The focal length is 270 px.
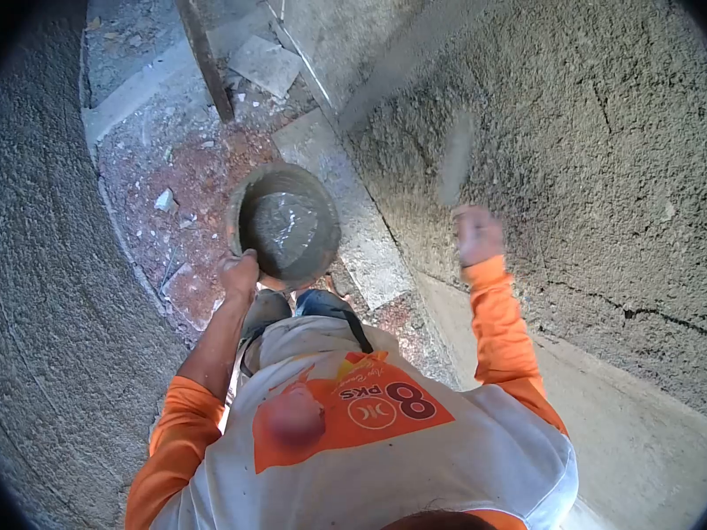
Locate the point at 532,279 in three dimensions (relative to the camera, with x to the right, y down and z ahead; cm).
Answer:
(38.5, 2.9, 49.4)

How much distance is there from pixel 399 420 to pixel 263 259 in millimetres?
473

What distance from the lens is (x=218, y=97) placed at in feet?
2.77

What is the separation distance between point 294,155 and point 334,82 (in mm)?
372

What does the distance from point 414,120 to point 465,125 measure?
0.17 meters

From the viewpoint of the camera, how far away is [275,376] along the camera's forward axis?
32.0 centimetres

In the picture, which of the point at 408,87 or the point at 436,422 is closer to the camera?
the point at 436,422

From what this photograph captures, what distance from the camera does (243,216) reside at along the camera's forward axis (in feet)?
1.85

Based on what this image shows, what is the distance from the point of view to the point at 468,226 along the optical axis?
35.9 centimetres

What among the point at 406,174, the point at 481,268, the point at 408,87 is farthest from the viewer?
the point at 406,174

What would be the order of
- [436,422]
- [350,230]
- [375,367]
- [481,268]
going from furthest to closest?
[350,230] > [481,268] > [375,367] > [436,422]

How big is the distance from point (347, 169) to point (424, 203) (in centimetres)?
48.9

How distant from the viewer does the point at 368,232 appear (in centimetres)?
122.5

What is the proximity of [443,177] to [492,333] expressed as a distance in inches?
15.84

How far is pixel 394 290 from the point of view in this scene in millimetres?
1298

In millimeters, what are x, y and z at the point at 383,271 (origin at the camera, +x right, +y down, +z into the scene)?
(141, 28, 1269)

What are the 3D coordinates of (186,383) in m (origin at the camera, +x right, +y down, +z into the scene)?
(-0.226, 0.156, 0.288)

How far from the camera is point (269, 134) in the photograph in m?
1.06

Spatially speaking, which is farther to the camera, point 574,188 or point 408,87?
point 408,87

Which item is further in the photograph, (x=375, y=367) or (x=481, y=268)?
(x=481, y=268)

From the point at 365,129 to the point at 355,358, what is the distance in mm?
752

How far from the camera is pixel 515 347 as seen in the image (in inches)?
13.20

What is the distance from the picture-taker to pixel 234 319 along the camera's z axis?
36.2 cm
